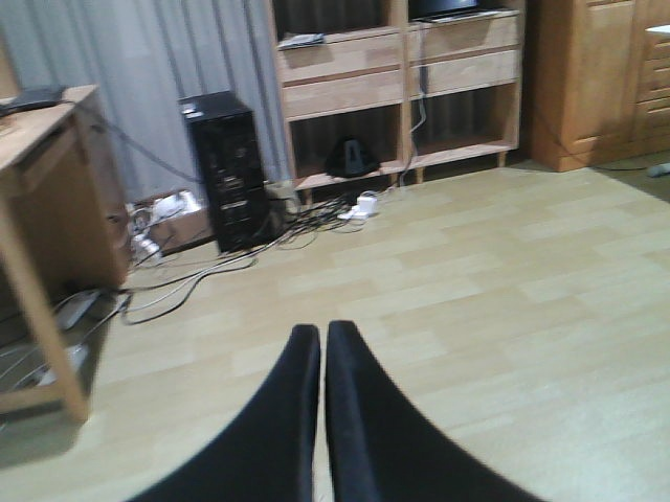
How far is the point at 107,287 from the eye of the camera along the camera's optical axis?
81.29 inches

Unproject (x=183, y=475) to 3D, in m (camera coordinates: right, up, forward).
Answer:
(-0.017, -0.029, 0.063)

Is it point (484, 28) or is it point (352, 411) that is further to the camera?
point (484, 28)

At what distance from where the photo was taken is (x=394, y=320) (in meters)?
1.654

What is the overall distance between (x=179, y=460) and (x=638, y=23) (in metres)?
2.538

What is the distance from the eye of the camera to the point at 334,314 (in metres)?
1.723

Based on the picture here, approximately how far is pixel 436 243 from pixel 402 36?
0.945 m

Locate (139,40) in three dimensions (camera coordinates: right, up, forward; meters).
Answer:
(-0.868, 0.901, 2.475)

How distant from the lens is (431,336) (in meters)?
1.560

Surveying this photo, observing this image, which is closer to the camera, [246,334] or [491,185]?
[246,334]

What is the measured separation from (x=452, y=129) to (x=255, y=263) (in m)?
1.485

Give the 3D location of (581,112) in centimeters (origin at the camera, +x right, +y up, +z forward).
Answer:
(121.6, 55.5, 246.2)

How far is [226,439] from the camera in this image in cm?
7.1

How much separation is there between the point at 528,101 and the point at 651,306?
142.9cm

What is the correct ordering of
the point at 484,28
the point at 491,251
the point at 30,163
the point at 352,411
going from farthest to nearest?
the point at 484,28, the point at 491,251, the point at 30,163, the point at 352,411

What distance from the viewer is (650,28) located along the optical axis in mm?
2211

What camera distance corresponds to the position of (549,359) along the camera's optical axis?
1.421m

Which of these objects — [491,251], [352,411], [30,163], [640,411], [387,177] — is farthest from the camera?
[387,177]

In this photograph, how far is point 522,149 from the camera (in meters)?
2.823

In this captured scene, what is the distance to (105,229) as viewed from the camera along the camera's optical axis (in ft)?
6.521

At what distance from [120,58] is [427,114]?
5.233 ft

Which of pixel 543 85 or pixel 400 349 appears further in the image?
pixel 543 85

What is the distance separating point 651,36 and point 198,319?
7.699 ft
